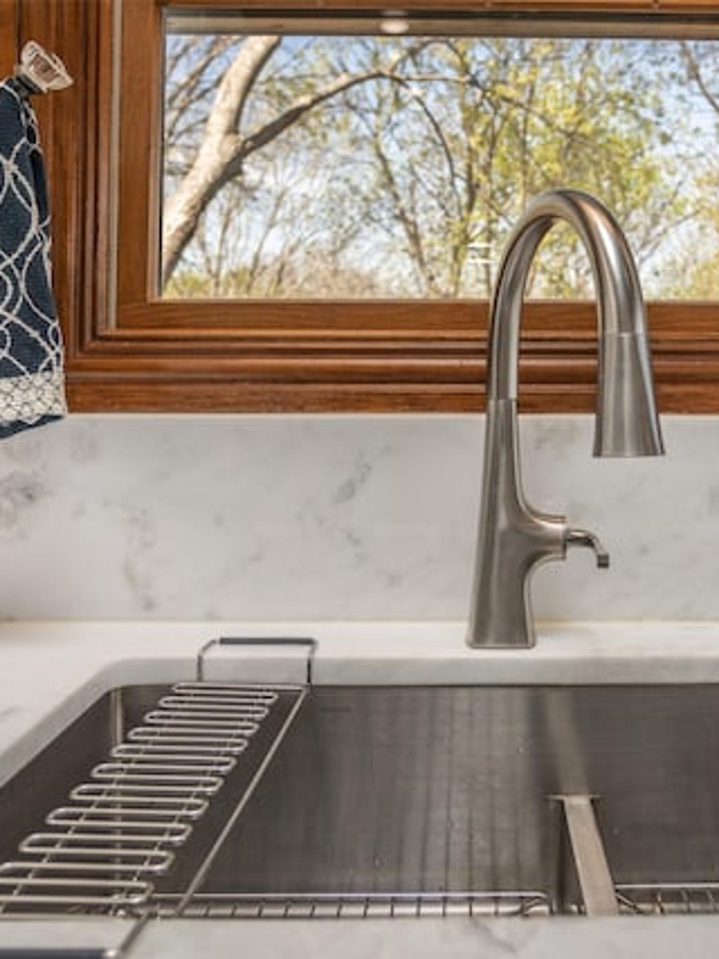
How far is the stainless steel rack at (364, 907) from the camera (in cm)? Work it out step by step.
Edge pixels: (184, 907), (552, 904)
Physical size ~ 32.3 cm
Size in pixels = sqrt((552 - 184)**2 + (907 - 904)**2) = 368 px
Focal length ~ 960 px
Depth = focal length * physical size / size in pixels = 960 * 32.3 / 368 = 84.3 cm
